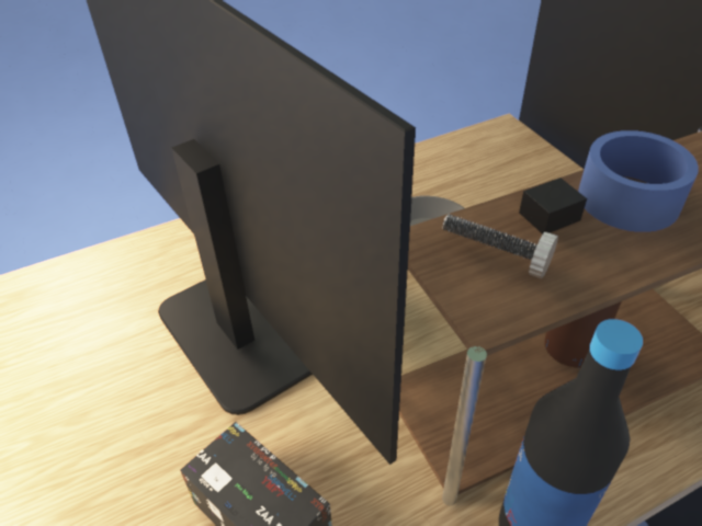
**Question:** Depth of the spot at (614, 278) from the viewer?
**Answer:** 54.2 centimeters

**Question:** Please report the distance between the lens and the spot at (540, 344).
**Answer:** 79.0 centimeters

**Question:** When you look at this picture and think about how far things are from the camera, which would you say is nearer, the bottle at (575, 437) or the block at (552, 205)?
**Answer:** the bottle

